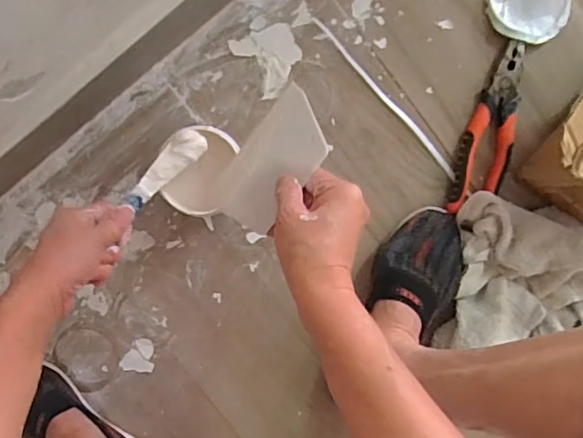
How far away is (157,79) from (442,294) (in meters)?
0.400

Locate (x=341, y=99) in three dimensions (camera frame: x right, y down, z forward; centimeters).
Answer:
(5.4, -13.2, 61.7)

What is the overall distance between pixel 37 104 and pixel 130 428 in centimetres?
40.0

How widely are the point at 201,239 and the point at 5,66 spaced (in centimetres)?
28.7

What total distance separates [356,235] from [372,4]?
1.069 ft

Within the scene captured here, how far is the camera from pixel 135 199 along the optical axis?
478 millimetres

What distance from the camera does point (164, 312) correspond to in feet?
2.112

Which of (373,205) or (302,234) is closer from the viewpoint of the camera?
(302,234)

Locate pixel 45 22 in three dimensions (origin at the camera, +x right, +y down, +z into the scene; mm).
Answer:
(-184, -147, 400)

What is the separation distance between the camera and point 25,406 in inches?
14.24

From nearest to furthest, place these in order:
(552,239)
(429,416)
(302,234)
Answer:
(429,416) → (302,234) → (552,239)

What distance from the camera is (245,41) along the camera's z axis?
24.12 inches

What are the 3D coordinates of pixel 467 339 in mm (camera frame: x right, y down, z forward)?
(190, 132, 600)

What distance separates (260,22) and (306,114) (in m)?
0.208

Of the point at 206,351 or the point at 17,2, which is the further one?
the point at 206,351

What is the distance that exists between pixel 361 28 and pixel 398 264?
26.2 centimetres

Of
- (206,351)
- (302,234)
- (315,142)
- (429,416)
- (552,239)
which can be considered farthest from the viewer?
(206,351)

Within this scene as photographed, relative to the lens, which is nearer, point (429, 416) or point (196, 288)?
point (429, 416)

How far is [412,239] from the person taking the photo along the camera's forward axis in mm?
604

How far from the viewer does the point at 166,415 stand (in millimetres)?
655

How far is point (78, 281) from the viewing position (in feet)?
1.361

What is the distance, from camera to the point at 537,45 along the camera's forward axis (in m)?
0.611

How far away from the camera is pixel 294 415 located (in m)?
0.660
